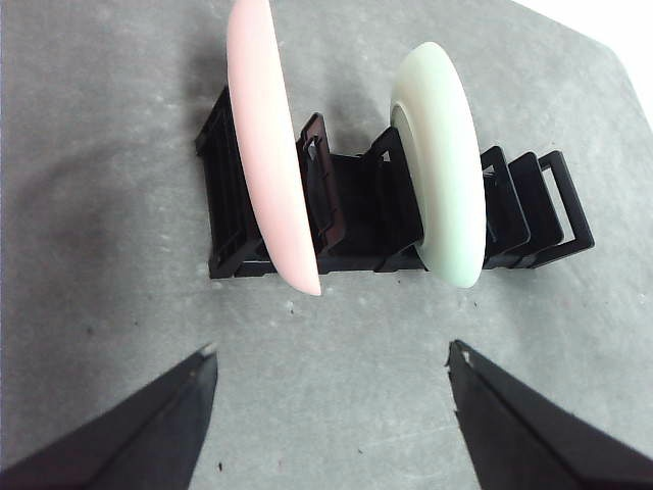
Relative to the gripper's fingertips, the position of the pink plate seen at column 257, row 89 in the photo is higher.
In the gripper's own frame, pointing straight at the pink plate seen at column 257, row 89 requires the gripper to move up.
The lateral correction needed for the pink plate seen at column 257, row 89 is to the left.
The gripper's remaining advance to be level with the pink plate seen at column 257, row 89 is 0.13 m.
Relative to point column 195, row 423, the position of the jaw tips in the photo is higher.
